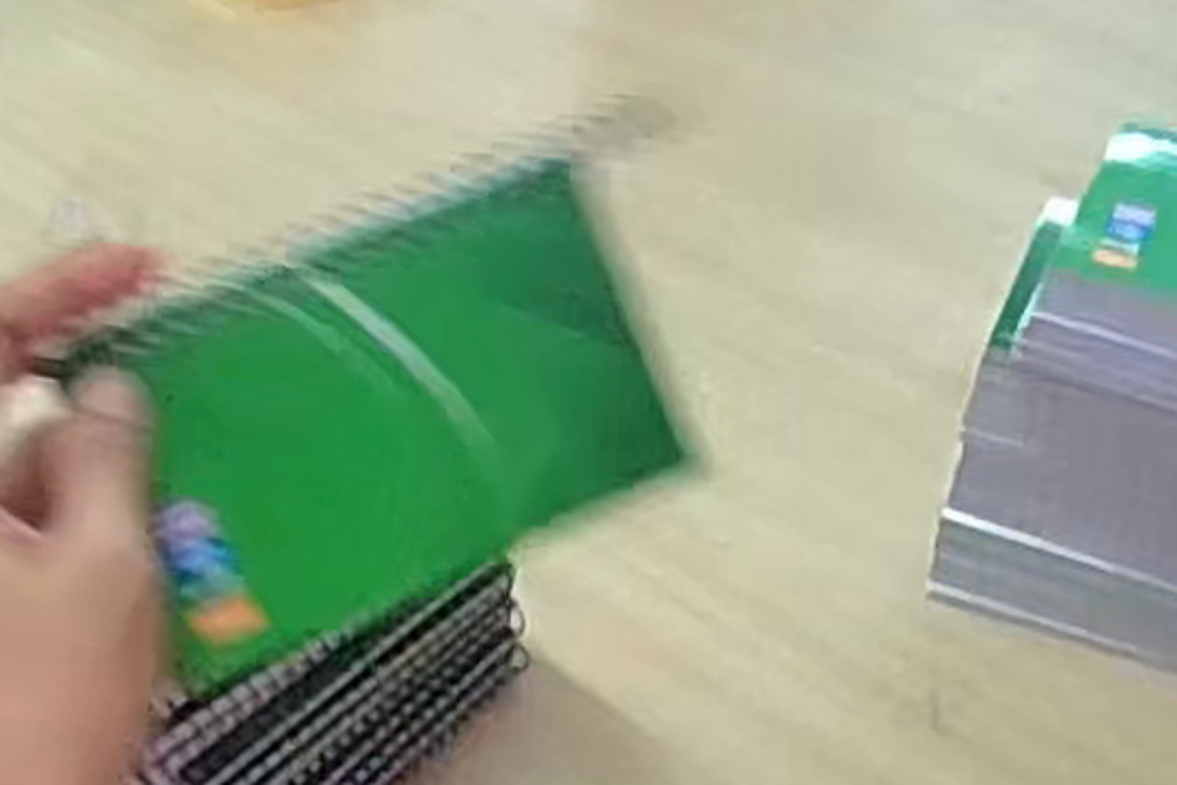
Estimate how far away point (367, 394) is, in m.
0.34
